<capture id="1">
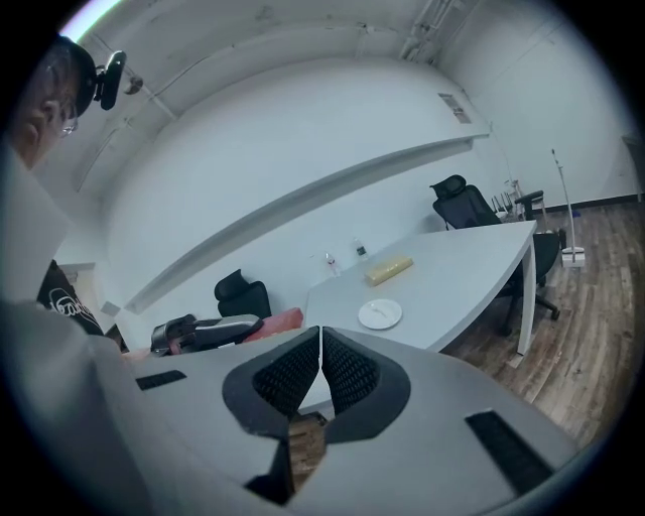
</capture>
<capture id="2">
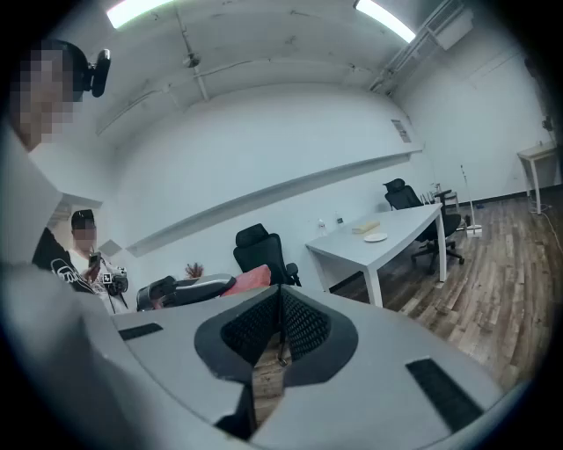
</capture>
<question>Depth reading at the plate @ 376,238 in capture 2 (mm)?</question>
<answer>765 mm</answer>
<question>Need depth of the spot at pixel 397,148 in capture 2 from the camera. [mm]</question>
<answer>1723 mm</answer>
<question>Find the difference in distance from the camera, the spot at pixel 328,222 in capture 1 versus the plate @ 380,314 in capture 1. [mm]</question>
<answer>777 mm</answer>
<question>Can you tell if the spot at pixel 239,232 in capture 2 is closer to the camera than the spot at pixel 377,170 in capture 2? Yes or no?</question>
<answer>Yes</answer>
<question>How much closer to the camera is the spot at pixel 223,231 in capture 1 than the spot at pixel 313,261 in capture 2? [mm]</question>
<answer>483 mm</answer>
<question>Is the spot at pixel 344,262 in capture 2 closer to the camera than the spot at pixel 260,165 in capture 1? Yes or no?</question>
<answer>Yes</answer>
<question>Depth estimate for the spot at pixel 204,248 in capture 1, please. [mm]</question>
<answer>1096 mm</answer>
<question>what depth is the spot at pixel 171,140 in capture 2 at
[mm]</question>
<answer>1182 mm</answer>
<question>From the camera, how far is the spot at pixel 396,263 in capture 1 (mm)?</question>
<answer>675 mm</answer>
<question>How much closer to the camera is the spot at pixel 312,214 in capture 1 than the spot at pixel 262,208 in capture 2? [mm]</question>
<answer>259 mm</answer>
